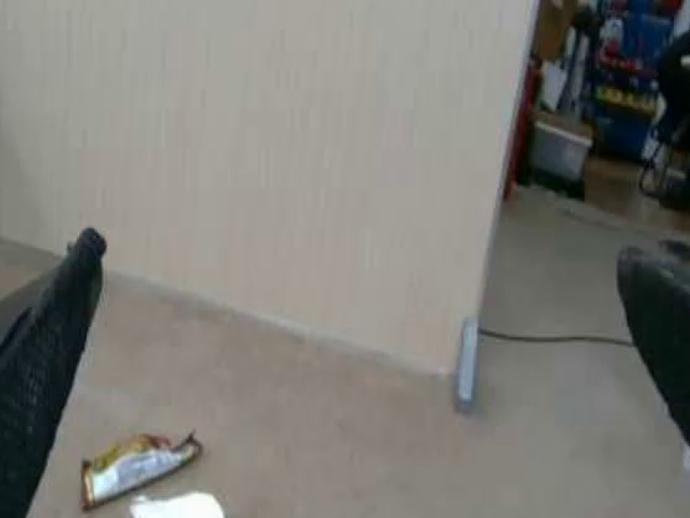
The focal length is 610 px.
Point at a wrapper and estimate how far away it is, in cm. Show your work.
Position in the image: (136, 464)
Endpoints: (82, 487), (194, 437)
Apparent size = √((194 - 82)² + (487 - 437)²) = 123 px
Actual size ≈ 18.2 cm
Distance from the camera = focal length × actual size / apparent size = 610 × 18.2 / 123 = 90.3 cm
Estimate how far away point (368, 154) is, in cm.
130.2
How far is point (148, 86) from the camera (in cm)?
133.6
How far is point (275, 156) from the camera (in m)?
1.329
